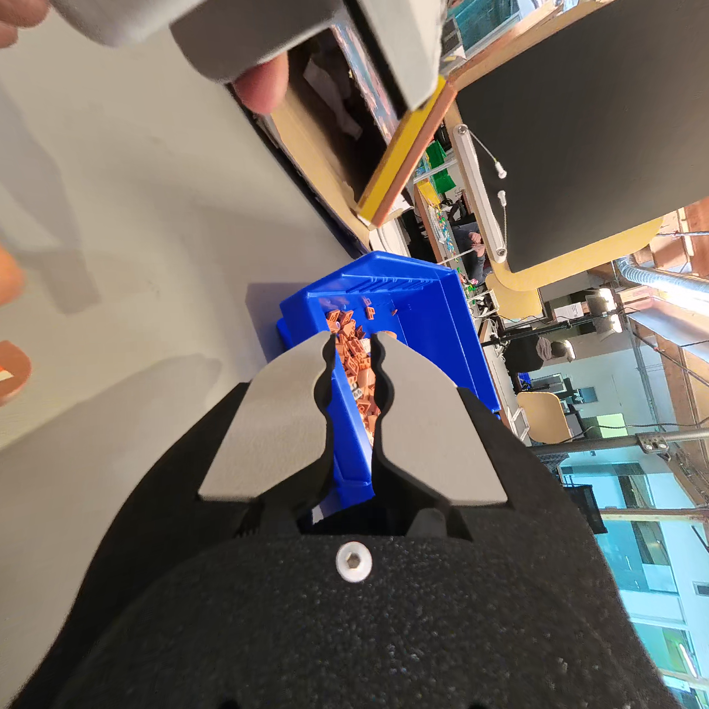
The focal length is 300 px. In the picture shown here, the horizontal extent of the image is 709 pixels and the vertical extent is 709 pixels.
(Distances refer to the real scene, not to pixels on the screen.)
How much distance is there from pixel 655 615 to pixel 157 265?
784.5 cm

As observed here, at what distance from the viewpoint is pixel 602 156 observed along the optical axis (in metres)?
0.434

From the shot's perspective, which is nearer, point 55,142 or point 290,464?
point 290,464

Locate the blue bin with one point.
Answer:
(441, 345)

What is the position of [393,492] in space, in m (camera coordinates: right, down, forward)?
(0.009, 0.033, 0.072)

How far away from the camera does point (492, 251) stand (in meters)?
0.483

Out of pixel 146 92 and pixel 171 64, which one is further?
pixel 171 64

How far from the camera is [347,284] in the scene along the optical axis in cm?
21.9

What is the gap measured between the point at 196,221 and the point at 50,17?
0.374 feet

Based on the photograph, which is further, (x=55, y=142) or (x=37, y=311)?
(x=55, y=142)

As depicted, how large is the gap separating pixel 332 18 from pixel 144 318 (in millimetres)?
151

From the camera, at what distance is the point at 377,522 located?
19.4cm

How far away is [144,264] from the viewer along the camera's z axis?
166 mm

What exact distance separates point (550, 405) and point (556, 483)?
198.6 centimetres

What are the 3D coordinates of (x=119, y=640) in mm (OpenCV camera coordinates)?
(-32, 39, 41)

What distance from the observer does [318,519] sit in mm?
222

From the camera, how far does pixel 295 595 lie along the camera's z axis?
46 millimetres

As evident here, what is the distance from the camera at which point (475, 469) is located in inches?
2.76
